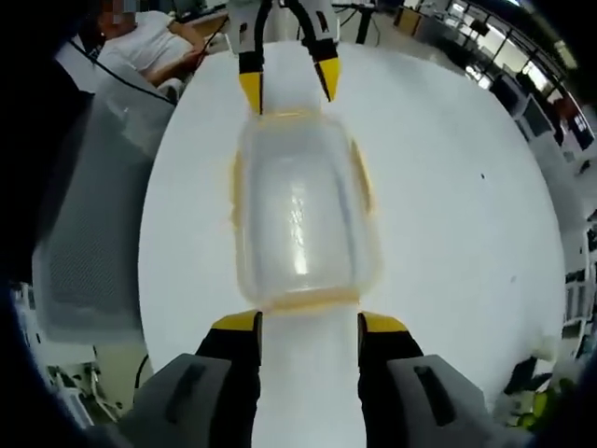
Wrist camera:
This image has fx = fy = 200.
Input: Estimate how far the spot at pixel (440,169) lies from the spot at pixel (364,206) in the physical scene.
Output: I'd say 158 millimeters.
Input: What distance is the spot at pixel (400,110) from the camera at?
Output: Estimated at 282 millimeters.
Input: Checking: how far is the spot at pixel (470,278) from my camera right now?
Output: I'd estimate 200 millimeters.
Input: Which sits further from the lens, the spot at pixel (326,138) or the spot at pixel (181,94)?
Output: That would be the spot at pixel (181,94).
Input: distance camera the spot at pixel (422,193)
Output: Roughly 233 millimeters from the viewpoint.
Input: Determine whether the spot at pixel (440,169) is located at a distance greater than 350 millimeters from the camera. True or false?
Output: False.
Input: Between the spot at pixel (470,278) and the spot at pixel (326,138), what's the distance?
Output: That's roughly 286 millimeters.
